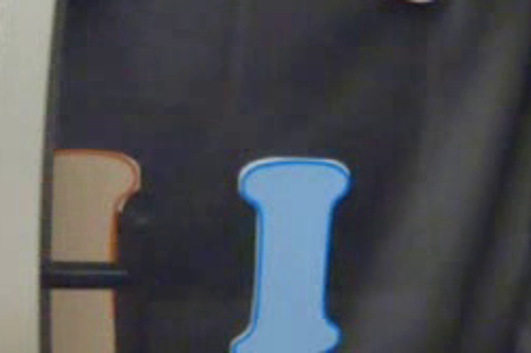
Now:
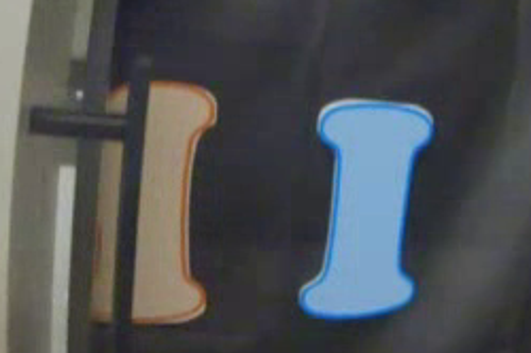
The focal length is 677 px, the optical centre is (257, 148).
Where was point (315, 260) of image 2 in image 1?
[243, 314]
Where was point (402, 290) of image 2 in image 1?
[328, 337]
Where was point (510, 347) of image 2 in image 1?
out of view
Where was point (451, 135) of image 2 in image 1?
[367, 185]
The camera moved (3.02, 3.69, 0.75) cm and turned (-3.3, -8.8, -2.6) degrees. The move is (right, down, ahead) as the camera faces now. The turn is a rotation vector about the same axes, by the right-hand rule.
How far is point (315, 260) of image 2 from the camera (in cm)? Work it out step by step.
Match in image 1: (243, 314)
Lens distortion: too large to triangulate
Estimated depth ≈ 93.6 cm
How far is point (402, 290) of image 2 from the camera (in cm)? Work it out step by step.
Match in image 1: (328, 337)
Lens distortion: too large to triangulate
Estimated depth ≈ 95.9 cm
